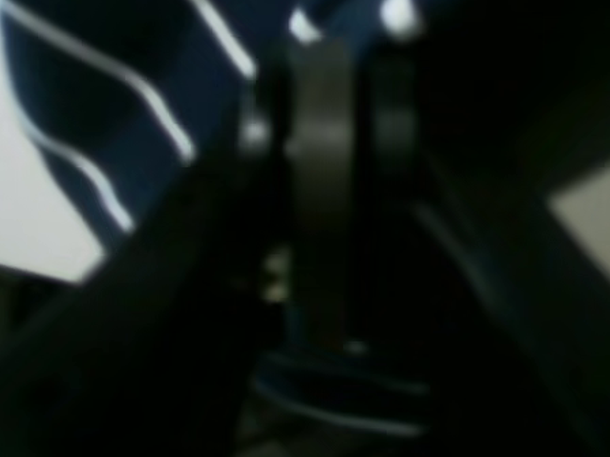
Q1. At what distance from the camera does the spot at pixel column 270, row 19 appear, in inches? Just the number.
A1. 7.2

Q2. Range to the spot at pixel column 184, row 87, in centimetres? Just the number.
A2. 20.6

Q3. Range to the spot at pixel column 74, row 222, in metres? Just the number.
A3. 0.237

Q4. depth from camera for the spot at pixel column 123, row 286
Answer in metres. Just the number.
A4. 0.072

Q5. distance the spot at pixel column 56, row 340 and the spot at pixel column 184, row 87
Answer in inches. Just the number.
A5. 5.9

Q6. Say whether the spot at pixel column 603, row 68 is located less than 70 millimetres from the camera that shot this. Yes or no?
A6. No.

